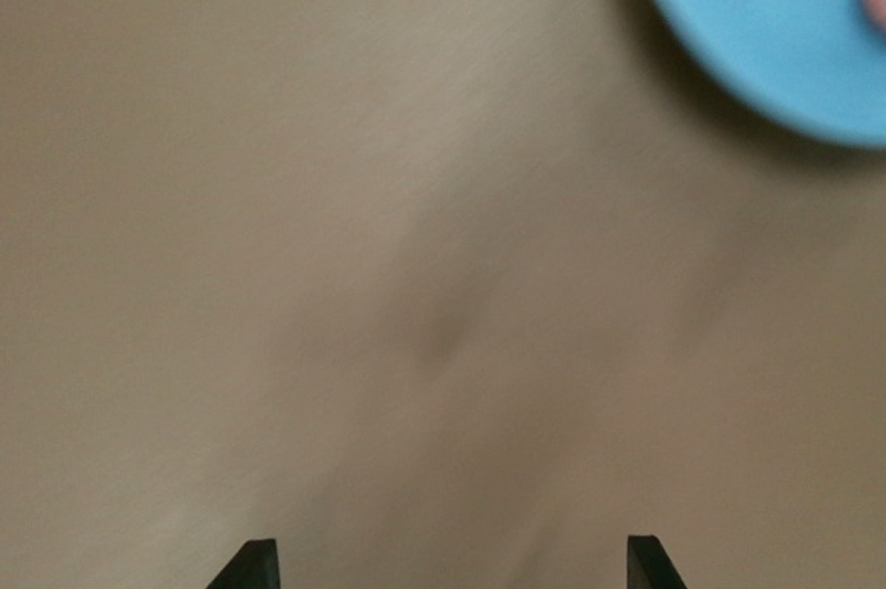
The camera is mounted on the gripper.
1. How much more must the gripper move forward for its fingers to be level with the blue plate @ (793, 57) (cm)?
Approx. 6.4 centimeters.
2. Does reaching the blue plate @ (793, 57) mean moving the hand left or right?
For the blue plate @ (793, 57), it's right.
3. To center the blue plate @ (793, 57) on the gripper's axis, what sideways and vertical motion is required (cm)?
Shift 12.0 centimeters right and 15.3 centimeters up.
